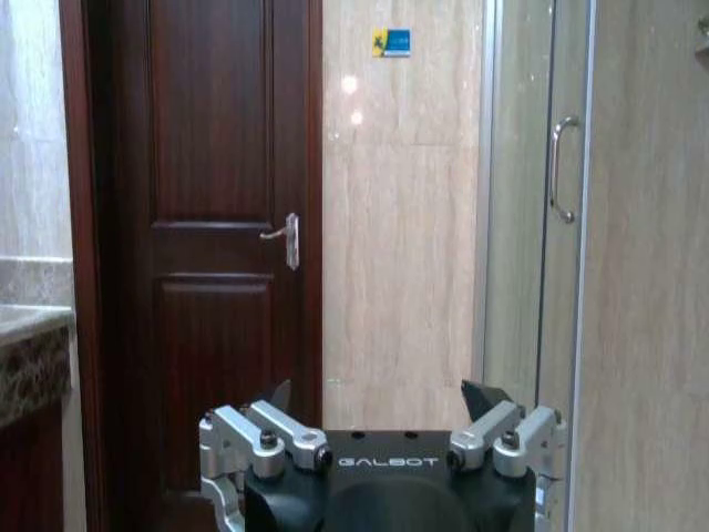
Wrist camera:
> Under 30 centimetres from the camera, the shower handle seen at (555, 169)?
no
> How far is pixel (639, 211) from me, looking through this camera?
119.3 centimetres
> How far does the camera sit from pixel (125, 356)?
131.2 centimetres
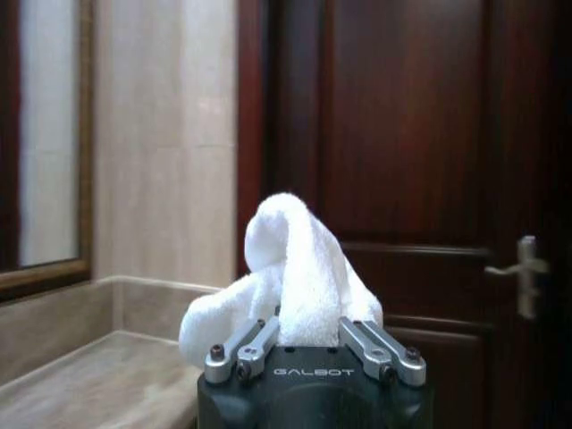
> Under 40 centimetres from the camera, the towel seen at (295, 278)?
yes
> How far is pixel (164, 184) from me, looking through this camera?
81.5 centimetres
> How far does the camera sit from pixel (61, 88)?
89.4 centimetres
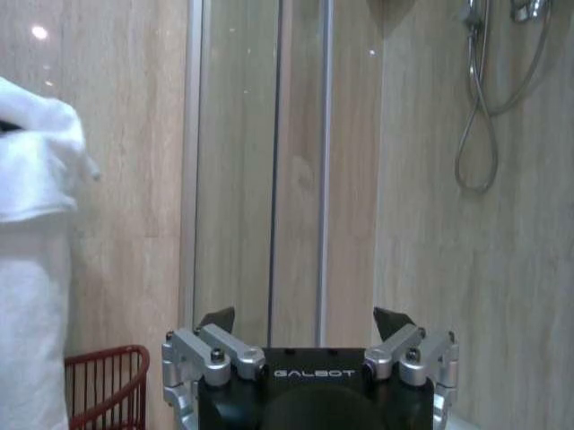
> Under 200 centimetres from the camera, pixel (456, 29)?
yes
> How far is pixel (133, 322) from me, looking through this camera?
73.0 centimetres
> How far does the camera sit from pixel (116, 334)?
70.8 centimetres
